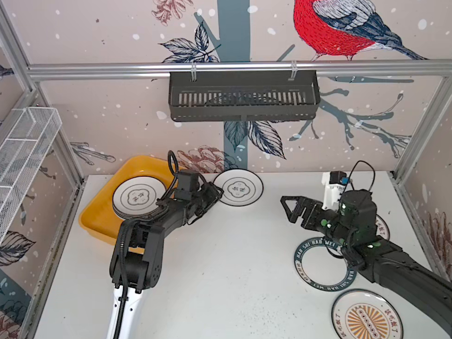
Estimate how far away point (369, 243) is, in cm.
66.1
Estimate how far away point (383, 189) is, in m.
1.201
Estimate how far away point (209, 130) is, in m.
1.131
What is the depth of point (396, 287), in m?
0.579
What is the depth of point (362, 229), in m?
0.660
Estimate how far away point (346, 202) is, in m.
0.663
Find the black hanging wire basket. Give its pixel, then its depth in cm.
(214, 96), 107.1 cm
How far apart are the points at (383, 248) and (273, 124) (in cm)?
61.1
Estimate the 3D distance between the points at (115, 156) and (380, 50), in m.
0.899
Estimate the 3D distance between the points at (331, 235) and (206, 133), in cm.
59.3
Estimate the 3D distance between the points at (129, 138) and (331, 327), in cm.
85.3
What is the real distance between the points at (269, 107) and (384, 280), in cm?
65.4
